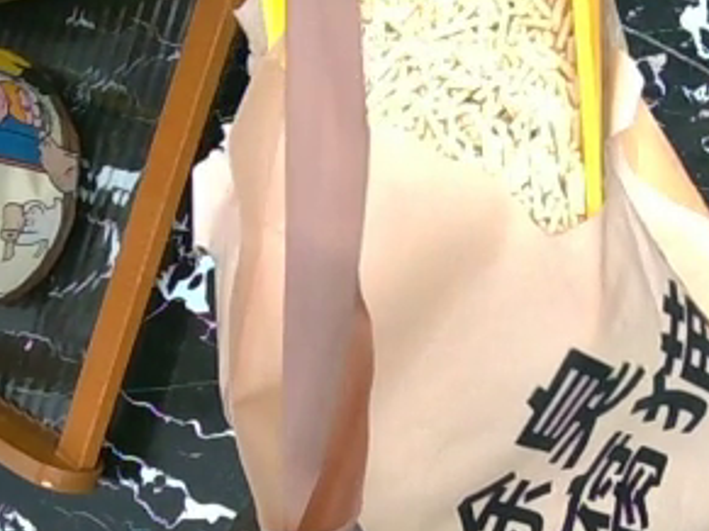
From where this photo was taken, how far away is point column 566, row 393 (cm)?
16.2

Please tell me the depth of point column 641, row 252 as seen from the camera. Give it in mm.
176

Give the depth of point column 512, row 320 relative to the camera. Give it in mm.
155

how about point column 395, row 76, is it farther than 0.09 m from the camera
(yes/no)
yes

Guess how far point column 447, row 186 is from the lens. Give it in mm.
152

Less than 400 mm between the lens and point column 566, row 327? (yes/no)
yes

